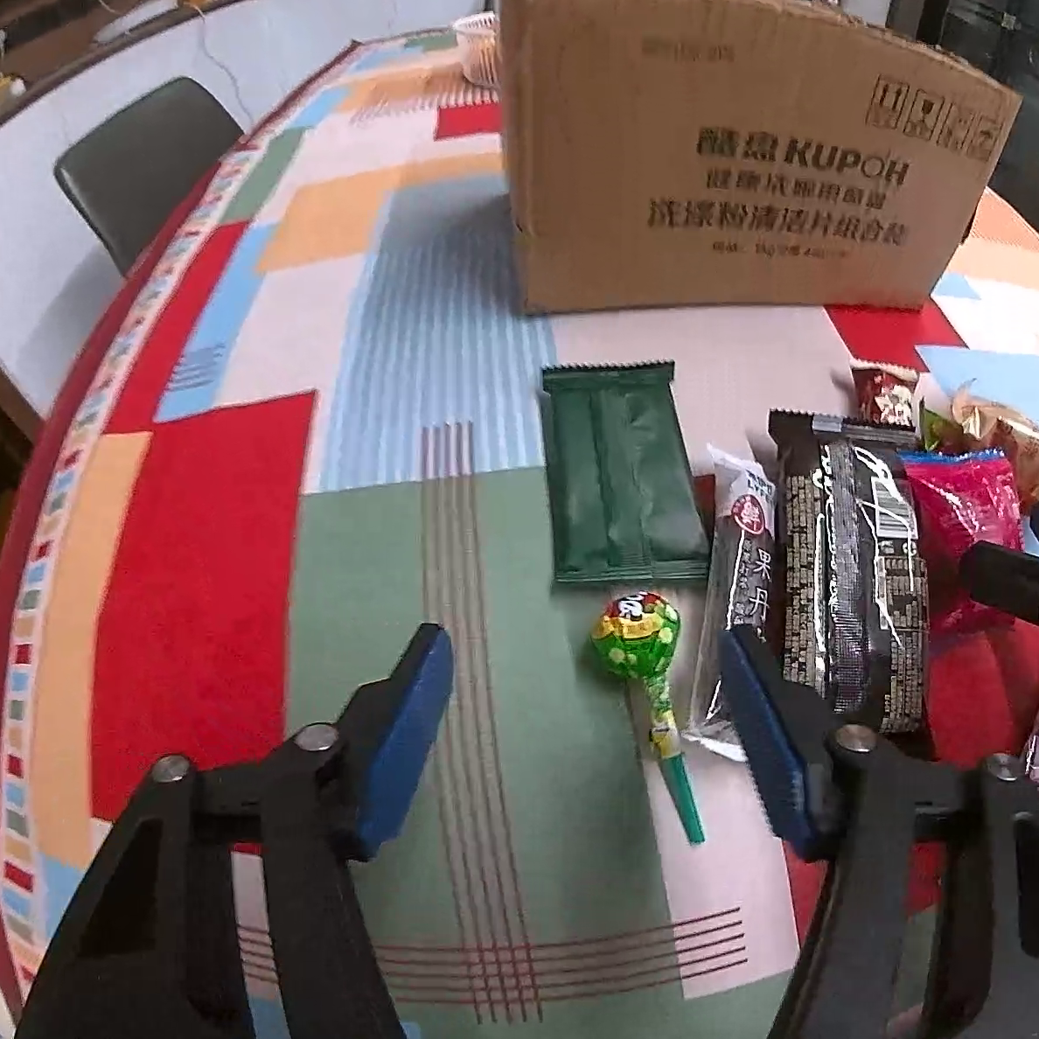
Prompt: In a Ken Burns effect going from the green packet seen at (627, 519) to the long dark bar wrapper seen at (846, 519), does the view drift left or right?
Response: right

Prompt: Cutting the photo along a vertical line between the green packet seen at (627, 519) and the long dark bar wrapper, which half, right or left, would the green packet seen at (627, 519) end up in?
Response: left

